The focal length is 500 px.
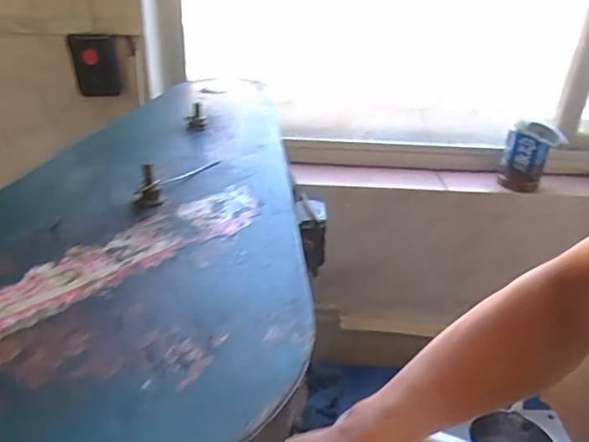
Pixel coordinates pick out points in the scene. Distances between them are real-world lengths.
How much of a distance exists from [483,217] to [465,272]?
136mm

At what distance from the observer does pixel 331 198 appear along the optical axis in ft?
3.346

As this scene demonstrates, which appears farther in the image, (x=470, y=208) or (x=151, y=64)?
(x=470, y=208)

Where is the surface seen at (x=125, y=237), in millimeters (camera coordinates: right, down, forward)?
(-134, 13, 398)

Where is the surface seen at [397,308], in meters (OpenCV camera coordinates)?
(0.237, 0.201, 1.152)

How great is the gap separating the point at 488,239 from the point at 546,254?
136 mm

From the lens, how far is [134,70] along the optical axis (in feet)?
3.058

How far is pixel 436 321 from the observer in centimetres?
115.9

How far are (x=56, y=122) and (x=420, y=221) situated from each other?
0.771 metres

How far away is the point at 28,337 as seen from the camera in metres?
0.297

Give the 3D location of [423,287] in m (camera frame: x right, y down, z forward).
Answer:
(0.293, 0.152, 1.143)

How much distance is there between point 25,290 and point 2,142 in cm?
78.3

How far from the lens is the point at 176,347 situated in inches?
12.02

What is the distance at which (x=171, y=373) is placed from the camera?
0.289 metres

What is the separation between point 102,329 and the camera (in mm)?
309

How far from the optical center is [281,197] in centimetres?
47.7

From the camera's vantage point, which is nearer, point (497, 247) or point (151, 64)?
point (151, 64)

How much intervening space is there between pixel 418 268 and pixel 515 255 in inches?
8.65

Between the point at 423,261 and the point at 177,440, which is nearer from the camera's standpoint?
the point at 177,440

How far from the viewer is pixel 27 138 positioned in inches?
39.22

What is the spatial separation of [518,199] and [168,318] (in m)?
0.947

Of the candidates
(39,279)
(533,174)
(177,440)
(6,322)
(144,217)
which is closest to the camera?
(177,440)

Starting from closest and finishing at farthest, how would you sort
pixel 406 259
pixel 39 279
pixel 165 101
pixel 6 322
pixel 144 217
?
pixel 6 322
pixel 39 279
pixel 144 217
pixel 165 101
pixel 406 259
